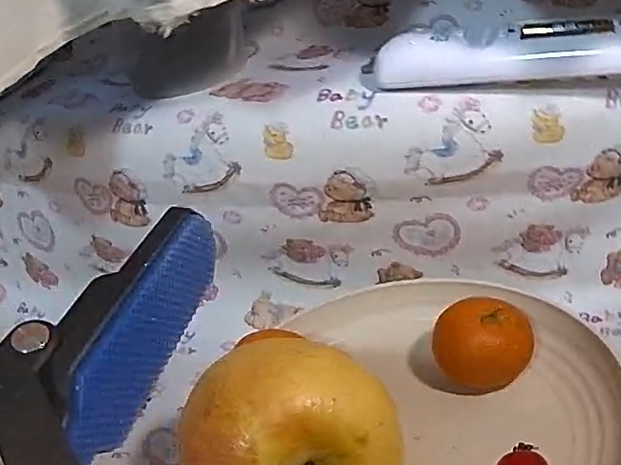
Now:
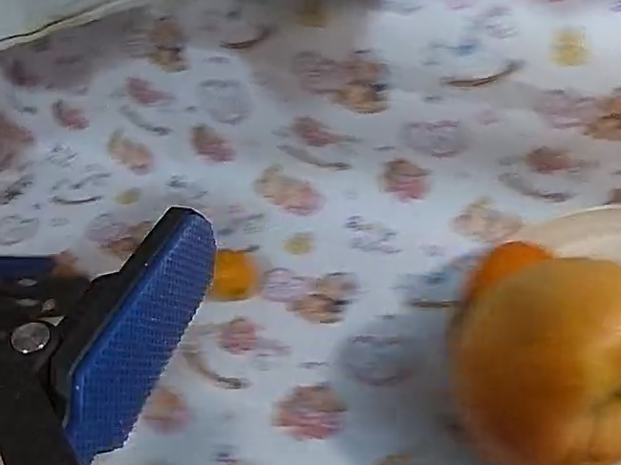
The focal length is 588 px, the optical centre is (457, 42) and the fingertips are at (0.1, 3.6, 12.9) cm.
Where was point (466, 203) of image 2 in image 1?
[252, 299]
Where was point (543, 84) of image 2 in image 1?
[265, 180]
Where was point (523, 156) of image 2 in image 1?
[279, 249]
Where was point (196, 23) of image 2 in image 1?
[0, 162]
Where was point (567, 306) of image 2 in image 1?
[228, 384]
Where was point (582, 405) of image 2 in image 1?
out of view
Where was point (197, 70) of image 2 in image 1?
[10, 204]
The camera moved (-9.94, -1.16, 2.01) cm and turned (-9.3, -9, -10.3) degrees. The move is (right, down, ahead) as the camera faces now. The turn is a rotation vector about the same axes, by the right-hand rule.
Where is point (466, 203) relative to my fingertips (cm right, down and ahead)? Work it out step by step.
In image 1: (252, 299)
Lens distortion: too large to triangulate
Estimated depth ≈ 33.9 cm
Right of the camera ≈ 0.5 cm
Down from the camera ≈ 9.6 cm
Offset = (right, down, depth) − fingertips = (0.5, 9.6, 33.9) − (0.1, 3.6, 12.9) = (0.4, 6.0, 21.0) cm
Would the fingertips close on that exact spot? no
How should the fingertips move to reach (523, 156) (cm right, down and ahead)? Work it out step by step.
In image 1: (279, 249)
Lens distortion: too large to triangulate
Estimated depth ≈ 31.3 cm
Right of the camera = (x − centre x) × depth / focal length = (523 − 457) × 31.3 / 588 = 3.5 cm
Down from the camera = (y − centre y) × depth / focal length = (156 − 42) × 31.3 / 588 = 6.1 cm
Offset = (right, down, depth) − fingertips = (3.5, 6.1, 31.3) − (0.1, 3.6, 12.9) = (3.4, 2.5, 18.4) cm
Would the fingertips close on that exact spot? no
